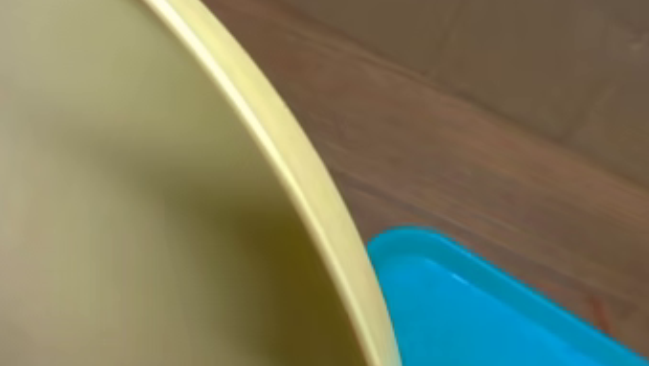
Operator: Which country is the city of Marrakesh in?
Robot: Marrakesh is in Morocco.
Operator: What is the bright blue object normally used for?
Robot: It is normally used for holding or carrying things.
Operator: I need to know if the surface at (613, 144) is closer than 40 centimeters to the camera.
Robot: nope
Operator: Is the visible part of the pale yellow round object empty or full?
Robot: The part that can be seen looks empty.
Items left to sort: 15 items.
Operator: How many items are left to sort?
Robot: 15 items
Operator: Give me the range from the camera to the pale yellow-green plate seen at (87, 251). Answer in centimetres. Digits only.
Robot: 13.0
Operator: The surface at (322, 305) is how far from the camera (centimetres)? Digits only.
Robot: 10.5
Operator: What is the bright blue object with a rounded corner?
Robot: It looks like a plastic tray.
